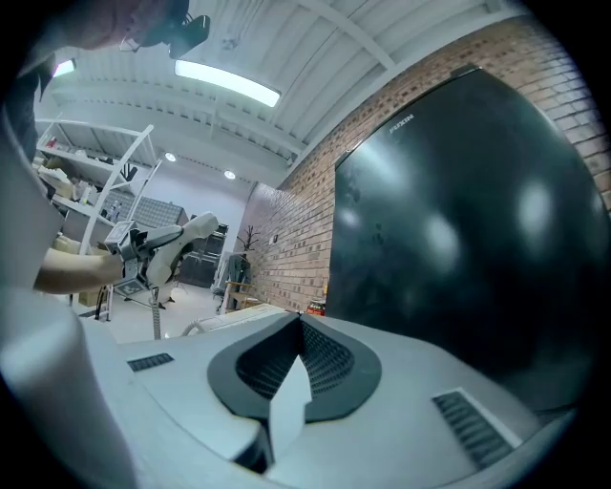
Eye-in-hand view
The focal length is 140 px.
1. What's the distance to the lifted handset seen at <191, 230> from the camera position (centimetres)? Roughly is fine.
27 cm
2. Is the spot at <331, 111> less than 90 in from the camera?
yes
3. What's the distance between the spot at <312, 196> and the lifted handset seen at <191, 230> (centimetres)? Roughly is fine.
112 cm
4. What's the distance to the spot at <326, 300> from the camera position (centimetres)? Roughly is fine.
27 cm
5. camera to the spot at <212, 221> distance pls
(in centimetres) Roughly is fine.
30 cm
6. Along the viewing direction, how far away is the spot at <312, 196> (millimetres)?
1263 mm
